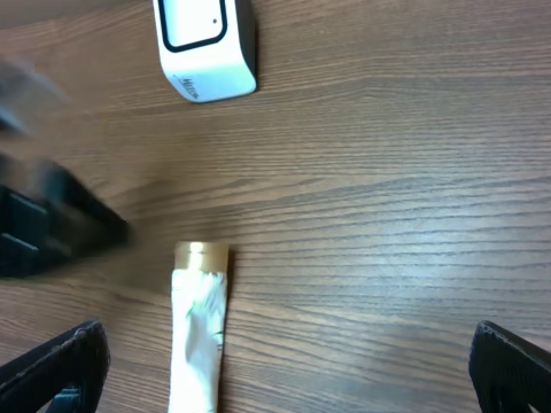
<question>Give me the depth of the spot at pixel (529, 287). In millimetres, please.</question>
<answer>about 274 millimetres</answer>
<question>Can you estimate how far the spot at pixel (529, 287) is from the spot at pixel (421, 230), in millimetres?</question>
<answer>about 89 millimetres</answer>
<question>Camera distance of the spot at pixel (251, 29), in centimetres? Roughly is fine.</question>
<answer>about 40 centimetres</answer>
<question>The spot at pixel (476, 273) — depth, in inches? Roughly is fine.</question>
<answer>about 11 inches</answer>
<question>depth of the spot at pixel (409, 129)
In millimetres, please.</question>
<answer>about 335 millimetres</answer>
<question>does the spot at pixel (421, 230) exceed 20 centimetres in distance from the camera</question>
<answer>yes</answer>
